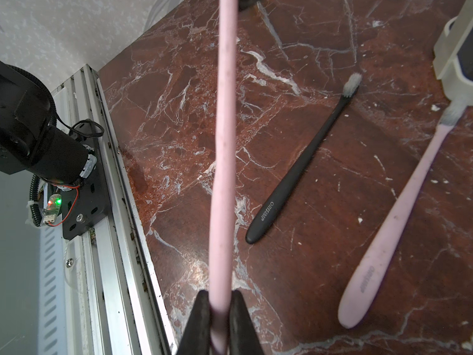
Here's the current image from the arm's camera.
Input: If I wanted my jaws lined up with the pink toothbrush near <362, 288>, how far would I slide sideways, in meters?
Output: Right: 0.097 meters
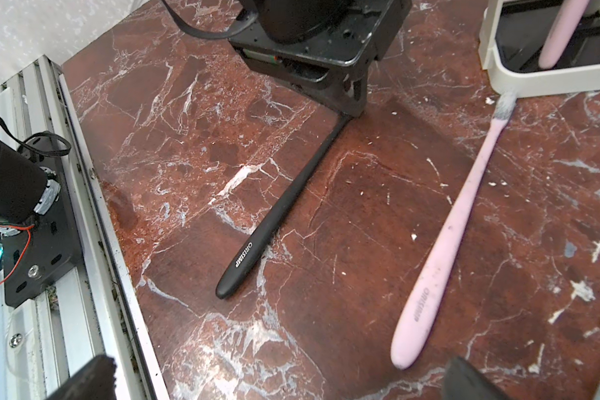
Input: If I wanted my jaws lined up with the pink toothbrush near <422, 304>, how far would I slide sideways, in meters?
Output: Right: 0.080 meters
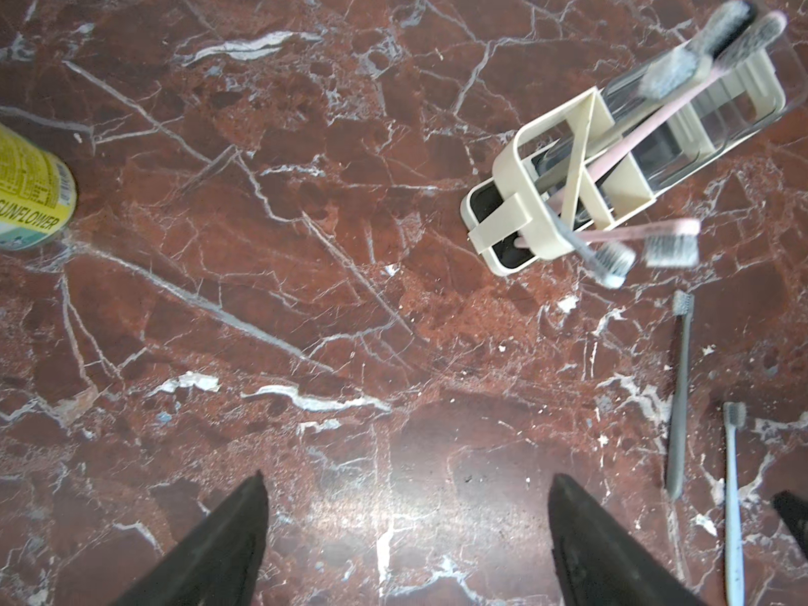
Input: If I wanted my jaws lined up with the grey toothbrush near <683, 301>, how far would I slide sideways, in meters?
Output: Right: 0.275 meters
